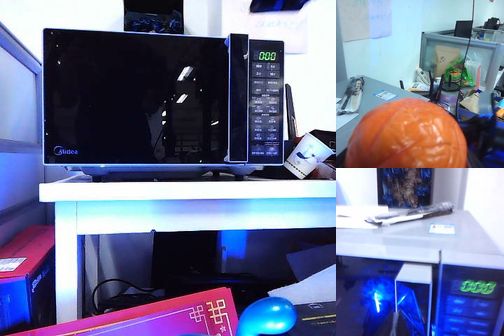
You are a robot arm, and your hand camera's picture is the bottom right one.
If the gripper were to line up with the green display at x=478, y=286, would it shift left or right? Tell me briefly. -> Looks like right.
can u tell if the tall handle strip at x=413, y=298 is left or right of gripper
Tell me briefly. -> Easy: right.
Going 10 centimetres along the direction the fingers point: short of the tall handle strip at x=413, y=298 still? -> no
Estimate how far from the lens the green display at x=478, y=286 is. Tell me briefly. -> About 18.0 centimetres.
